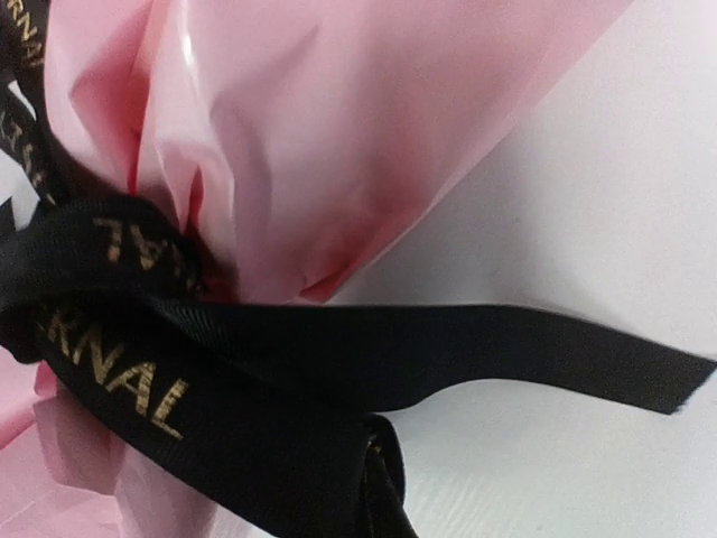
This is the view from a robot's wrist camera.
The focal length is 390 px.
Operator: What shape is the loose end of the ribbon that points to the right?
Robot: A long, flat strip
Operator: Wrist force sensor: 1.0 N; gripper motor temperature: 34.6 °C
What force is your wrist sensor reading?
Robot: The wrist force sensor is reading 1.0 N.
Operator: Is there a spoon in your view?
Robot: No, there isn't.
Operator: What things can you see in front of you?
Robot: I can see shiny pink wrapping tied with a black ribbon that has gold lettering, on a white surface.
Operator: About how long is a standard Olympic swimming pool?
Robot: 50 metres
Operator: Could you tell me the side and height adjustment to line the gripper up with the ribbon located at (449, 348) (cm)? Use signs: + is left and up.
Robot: (-2.8, 1.5)
